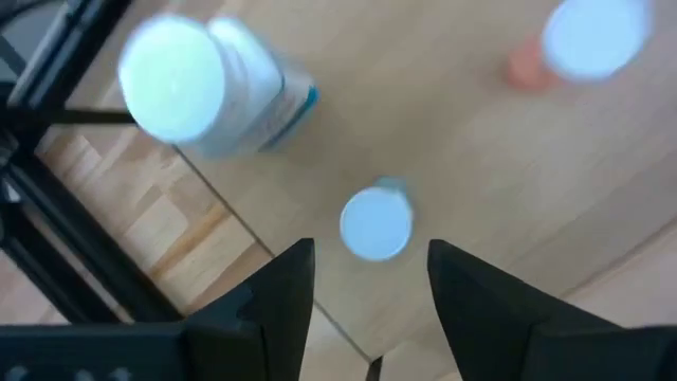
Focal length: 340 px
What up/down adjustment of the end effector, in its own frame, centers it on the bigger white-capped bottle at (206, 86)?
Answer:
Move the gripper 5.0 centimetres up.
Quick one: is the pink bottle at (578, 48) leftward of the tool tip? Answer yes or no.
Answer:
no
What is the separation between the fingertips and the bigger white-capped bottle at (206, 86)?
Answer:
Something like 7.6 centimetres.
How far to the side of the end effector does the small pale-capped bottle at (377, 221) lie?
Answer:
About 0.3 centimetres to the right.
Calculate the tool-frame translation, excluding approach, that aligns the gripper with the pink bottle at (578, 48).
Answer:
It's 6.5 centimetres to the right and 6.2 centimetres up.
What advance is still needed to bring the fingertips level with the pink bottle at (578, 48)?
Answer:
Around 2.0 centimetres forward.
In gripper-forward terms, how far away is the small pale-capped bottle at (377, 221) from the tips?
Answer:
About 2.2 centimetres.
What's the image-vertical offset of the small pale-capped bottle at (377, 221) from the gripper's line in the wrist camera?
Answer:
0.1 centimetres up in the tool frame.
